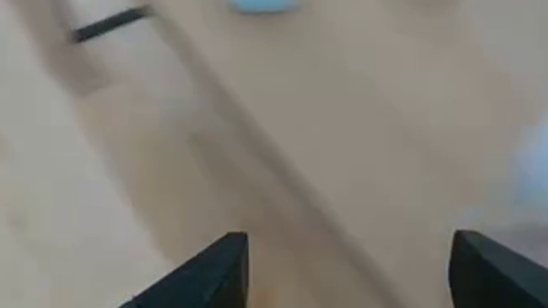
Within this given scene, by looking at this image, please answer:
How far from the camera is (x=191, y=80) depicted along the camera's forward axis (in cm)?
37.2

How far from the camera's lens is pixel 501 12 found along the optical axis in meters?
0.19

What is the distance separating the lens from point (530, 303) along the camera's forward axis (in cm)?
7.4

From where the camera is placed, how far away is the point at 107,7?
1.346ft

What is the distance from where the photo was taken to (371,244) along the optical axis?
141 mm

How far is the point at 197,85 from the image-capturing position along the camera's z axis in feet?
1.21

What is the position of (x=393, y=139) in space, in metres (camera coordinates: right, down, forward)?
(0.035, -0.004, 0.160)

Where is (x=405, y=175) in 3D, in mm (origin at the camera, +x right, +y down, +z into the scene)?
(37, 6, 152)

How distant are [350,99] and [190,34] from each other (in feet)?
0.19

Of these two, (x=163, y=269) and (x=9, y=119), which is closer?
(x=163, y=269)

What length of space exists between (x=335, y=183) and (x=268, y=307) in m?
0.15

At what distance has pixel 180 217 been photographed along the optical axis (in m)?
0.31

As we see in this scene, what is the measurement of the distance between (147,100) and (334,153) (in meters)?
0.23

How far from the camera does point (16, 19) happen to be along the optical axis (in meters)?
0.40

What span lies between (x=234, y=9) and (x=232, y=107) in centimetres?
4.0

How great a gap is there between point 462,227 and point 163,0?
0.13m

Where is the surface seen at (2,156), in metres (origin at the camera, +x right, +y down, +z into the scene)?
(-0.160, 0.002, 0.332)

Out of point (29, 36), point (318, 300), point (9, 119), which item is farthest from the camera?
point (29, 36)

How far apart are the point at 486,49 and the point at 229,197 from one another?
0.18 meters

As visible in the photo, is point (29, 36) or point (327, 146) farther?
point (29, 36)

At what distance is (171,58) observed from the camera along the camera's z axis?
38.3 centimetres

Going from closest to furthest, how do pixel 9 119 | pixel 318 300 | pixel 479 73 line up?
pixel 479 73 < pixel 318 300 < pixel 9 119
